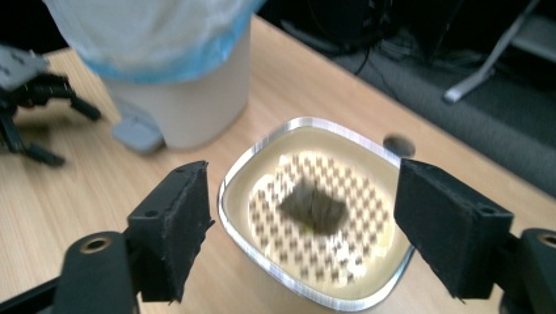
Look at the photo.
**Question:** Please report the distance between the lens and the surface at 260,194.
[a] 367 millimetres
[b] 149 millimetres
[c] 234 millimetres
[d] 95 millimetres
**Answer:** c

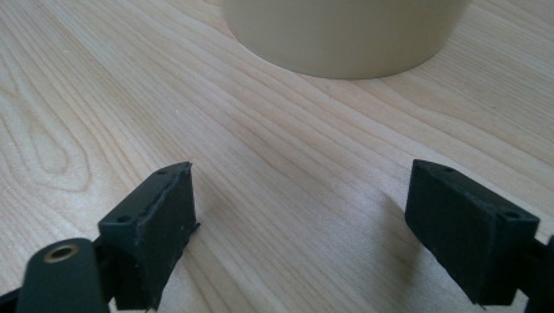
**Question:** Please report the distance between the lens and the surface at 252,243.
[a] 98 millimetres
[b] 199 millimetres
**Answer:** a

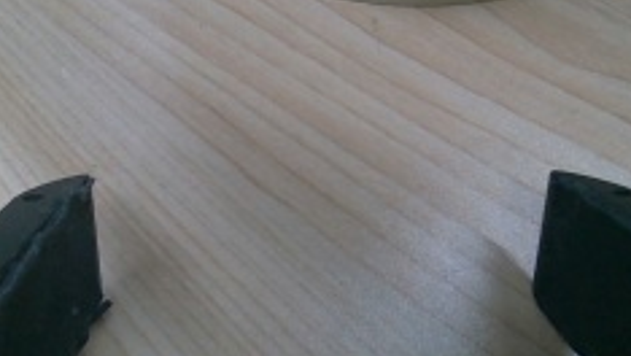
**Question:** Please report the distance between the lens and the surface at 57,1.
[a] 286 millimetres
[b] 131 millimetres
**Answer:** b

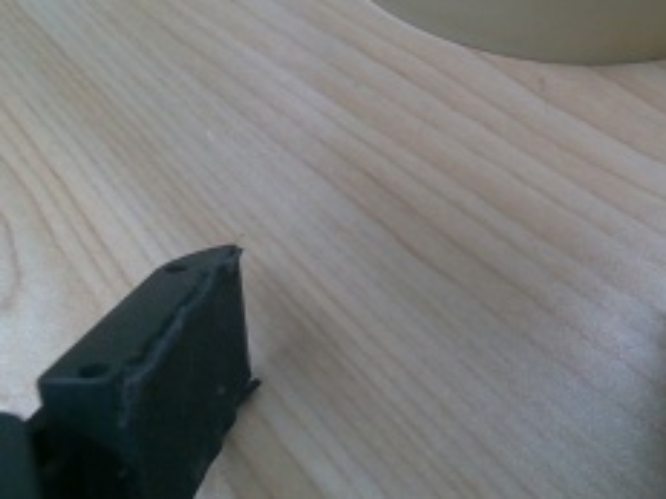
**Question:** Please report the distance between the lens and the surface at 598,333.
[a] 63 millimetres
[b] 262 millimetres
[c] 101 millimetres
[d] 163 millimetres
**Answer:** c

